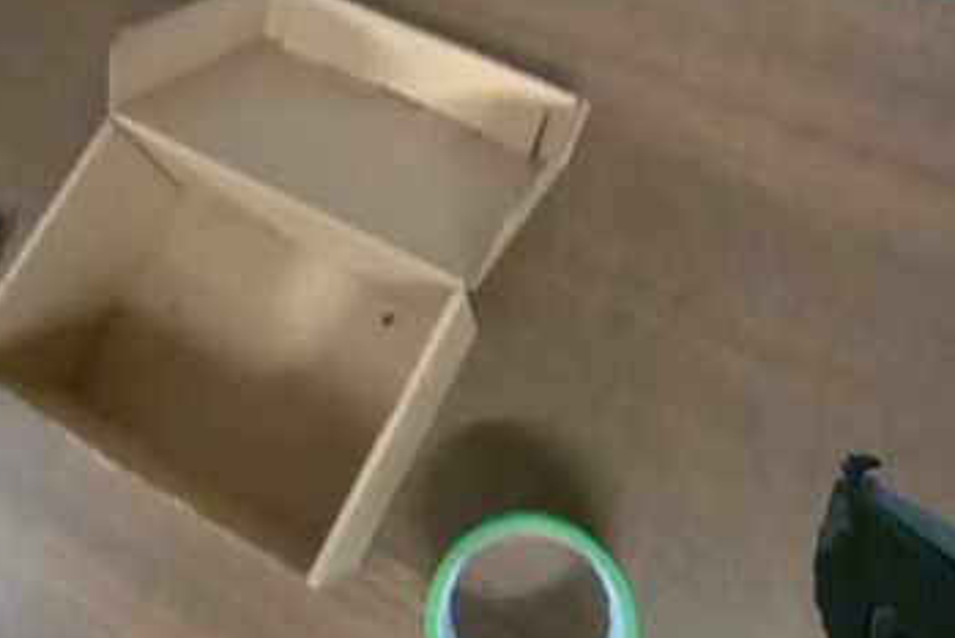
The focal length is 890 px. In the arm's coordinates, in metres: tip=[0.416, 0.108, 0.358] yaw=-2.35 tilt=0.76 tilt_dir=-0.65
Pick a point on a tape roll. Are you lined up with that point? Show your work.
Tape roll: pixel (524, 524)
Spot straight below the gripper: (481, 500)
Error right in the picture: about 0.019 m
Error up in the picture: about -0.009 m
Picture right, in the arm's axes = (cos(yaw), sin(yaw)) = (cos(-2.35), sin(-2.35)) = (-0.703, -0.711)
Picture up, in the arm's axes = (-sin(yaw), cos(yaw)) = (0.711, -0.703)
Move = error right * picture right + error up * picture up = 0.019 * (-0.703, -0.711) + (-0.009) * (0.711, -0.703) = (-0.020, -0.007) m
New position = tip + move = (0.416, 0.108) + (-0.020, -0.007) = (0.396, 0.101) m
Distance to move = sqrt((-0.020)^2 + (-0.007)^2) = 0.021 m
Lined up (within 0.02 m)? 0.021 >= 0.02, so no
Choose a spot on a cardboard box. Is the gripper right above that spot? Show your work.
Cardboard box: pixel (225, 316)
Spot straight below the gripper: (481, 500)
Error right in the picture: about -0.137 m
Error up in the picture: about 0.095 m
Picture right, in the arm's axes = (cos(yaw), sin(yaw)) = (cos(-2.35), sin(-2.35)) = (-0.703, -0.711)
Picture up, in the arm's axes = (-sin(yaw), cos(yaw)) = (0.711, -0.703)
Move = error right * picture right + error up * picture up = -0.137 * (-0.703, -0.711) + 0.095 * (0.711, -0.703) = (0.164, 0.031) m
New position = tip + move = (0.416, 0.108) + (0.164, 0.031) = (0.580, 0.139) m
Distance to move = sqrt(0.164^2 + 0.031^2) = 0.167 m
Lined up (within 0.02 m)? 0.167 >= 0.02, so no
